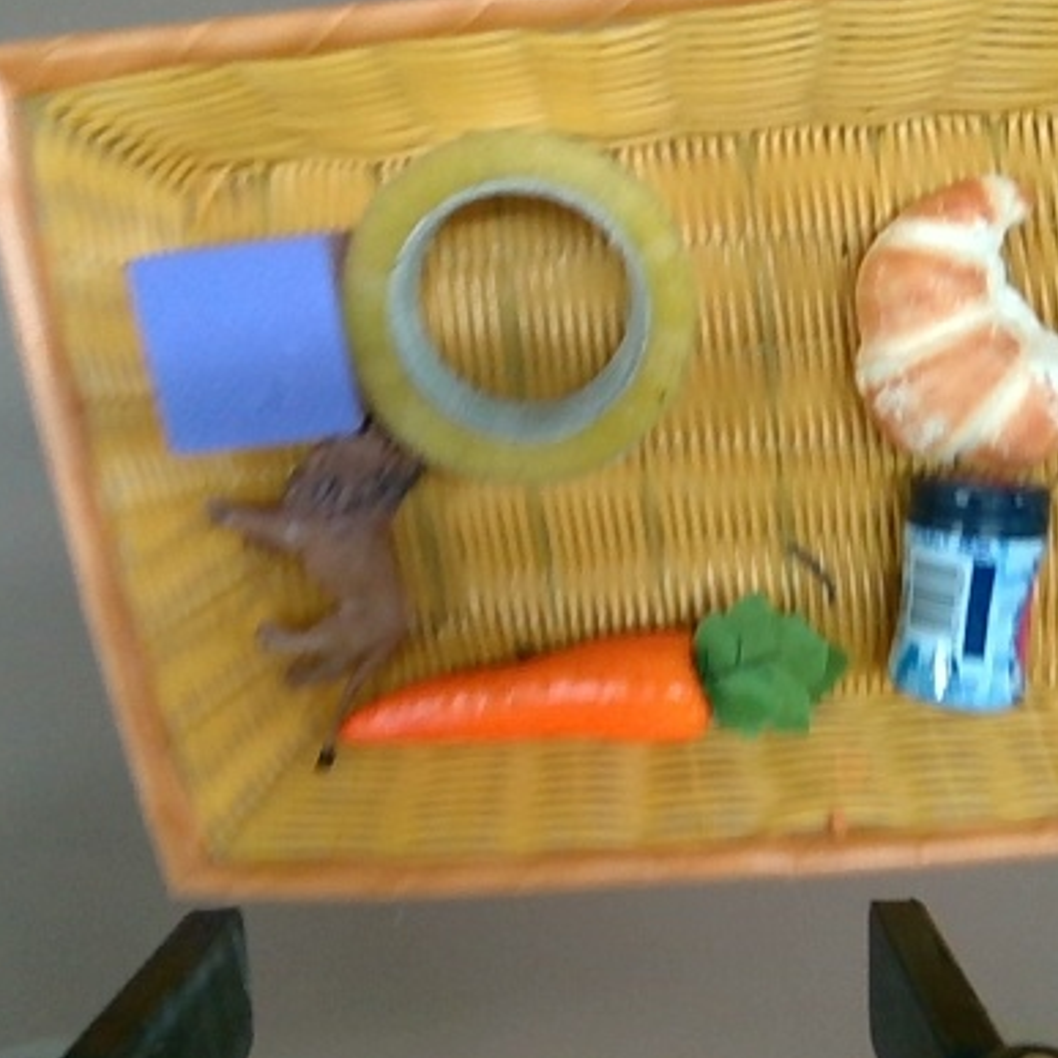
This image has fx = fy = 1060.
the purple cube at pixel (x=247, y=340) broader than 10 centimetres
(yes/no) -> No
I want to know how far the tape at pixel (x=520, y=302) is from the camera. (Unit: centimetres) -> 38.0 centimetres
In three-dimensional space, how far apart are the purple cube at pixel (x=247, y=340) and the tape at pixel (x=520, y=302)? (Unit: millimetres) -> 100 millimetres
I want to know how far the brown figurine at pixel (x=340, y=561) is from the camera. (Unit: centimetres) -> 38.0 centimetres
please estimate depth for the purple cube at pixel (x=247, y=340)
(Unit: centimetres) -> 32.2 centimetres
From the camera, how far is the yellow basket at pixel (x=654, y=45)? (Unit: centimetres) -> 31.6 centimetres
